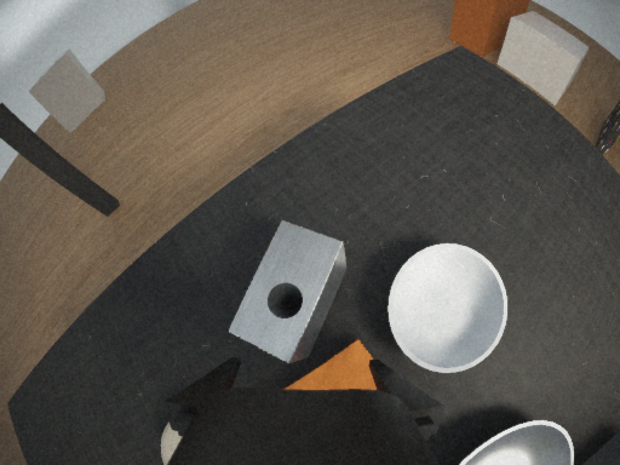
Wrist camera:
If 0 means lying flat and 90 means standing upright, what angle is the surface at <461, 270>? 48 degrees
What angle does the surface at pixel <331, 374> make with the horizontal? 0 degrees
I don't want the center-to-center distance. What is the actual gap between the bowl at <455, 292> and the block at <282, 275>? 33 millimeters
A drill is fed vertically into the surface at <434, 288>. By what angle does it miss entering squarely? 1 degree
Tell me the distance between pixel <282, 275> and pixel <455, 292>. 120 millimeters
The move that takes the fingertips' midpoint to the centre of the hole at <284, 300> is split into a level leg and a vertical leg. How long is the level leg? 34 millimeters
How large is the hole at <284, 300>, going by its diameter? 19 millimeters
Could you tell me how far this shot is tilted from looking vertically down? 25 degrees
